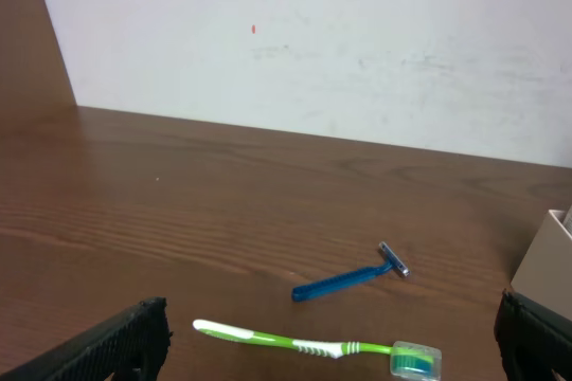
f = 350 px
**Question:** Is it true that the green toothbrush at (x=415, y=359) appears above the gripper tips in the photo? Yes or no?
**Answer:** No

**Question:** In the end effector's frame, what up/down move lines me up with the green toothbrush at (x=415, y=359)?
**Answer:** Down by 0.150m

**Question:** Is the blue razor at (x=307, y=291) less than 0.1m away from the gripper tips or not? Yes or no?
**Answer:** No

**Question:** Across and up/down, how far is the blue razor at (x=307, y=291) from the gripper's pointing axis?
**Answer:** Left by 0.014m, then down by 0.143m

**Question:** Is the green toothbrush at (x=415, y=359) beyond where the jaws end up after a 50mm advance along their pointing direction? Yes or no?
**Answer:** Yes

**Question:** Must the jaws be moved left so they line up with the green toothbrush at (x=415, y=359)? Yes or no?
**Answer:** No

